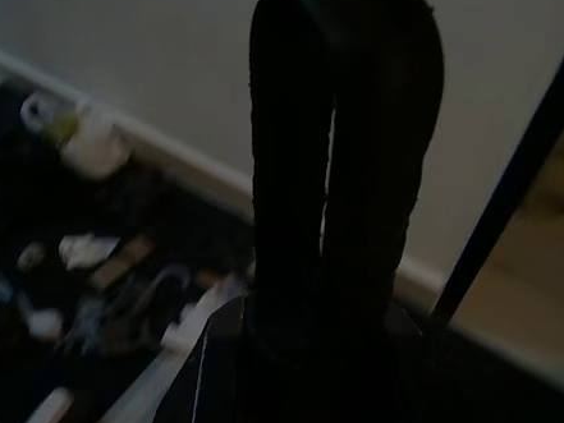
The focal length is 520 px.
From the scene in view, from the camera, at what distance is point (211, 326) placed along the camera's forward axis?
0.08 meters

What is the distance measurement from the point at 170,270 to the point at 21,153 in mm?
341

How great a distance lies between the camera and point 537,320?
861 mm

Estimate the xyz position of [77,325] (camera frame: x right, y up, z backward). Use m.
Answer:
(-0.335, -0.186, -0.822)

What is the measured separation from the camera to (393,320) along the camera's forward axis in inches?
3.24

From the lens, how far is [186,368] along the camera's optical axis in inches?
3.01

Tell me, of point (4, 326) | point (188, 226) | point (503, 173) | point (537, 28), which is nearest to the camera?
point (537, 28)

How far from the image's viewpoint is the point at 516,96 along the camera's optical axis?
21.25 inches

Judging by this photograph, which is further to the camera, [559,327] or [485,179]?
[559,327]

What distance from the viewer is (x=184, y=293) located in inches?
34.10

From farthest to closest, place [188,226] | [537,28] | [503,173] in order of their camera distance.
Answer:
1. [188,226]
2. [503,173]
3. [537,28]

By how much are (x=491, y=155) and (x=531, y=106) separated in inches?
3.25

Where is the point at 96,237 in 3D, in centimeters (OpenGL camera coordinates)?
(-34.4, -4.8, -93.7)

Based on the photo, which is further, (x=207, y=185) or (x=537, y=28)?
(x=207, y=185)

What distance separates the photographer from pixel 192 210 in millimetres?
983

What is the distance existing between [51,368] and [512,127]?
0.73 meters

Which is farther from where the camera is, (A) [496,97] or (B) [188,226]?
(B) [188,226]

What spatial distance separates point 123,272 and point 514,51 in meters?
0.68

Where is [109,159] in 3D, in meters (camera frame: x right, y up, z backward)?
(-0.346, 0.104, -1.017)

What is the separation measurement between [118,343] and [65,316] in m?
0.11

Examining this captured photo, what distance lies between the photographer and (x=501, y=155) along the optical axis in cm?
60.0

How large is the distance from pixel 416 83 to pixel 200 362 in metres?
0.05

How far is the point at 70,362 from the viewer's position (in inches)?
31.12
